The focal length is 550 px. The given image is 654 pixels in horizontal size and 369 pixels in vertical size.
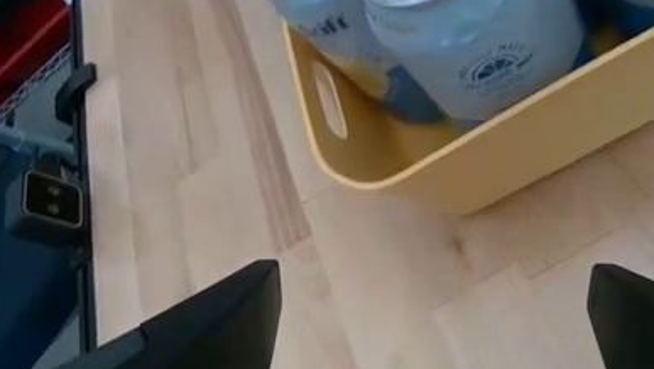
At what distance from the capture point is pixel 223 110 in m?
0.409

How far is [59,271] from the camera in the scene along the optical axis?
1.093m

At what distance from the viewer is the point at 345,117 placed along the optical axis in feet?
0.847

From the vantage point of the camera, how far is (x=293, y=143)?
13.93 inches

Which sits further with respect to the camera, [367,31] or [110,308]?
[110,308]

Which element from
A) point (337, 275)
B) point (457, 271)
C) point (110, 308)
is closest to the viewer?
point (457, 271)

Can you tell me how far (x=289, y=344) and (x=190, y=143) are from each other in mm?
186

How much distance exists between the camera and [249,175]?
36.7cm

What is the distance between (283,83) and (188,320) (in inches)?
12.40

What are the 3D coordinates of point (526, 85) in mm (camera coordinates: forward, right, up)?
(182, 69, 34)

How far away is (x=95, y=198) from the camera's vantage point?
0.466 metres

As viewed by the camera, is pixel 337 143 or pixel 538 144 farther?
pixel 337 143

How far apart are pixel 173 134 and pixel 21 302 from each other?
85.5 cm

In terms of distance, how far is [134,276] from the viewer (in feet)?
1.307

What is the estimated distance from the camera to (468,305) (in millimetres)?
246

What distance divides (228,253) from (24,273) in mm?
950

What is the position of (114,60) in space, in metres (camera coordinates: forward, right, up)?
(0.539, -0.199, 0.117)

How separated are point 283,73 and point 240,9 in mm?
95

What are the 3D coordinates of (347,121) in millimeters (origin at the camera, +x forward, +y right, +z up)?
(259, 10, 30)

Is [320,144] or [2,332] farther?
[2,332]

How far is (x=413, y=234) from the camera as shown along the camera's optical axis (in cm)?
27.7

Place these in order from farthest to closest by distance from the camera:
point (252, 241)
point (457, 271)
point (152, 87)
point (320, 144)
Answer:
point (152, 87), point (252, 241), point (457, 271), point (320, 144)

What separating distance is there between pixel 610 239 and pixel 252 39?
0.298 metres
